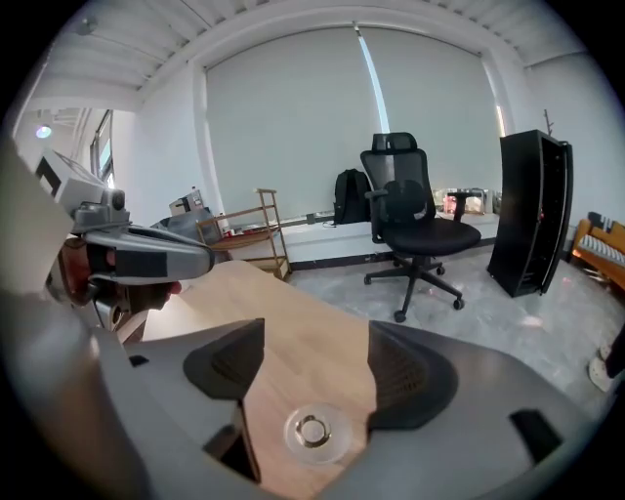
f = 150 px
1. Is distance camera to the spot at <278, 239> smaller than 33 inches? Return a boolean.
false
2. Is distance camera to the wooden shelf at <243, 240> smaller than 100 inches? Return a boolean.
true
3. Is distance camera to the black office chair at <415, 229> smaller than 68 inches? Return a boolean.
true
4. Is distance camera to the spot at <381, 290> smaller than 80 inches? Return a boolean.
true
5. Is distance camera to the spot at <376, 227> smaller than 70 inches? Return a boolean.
true
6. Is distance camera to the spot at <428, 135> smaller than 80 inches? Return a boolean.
true
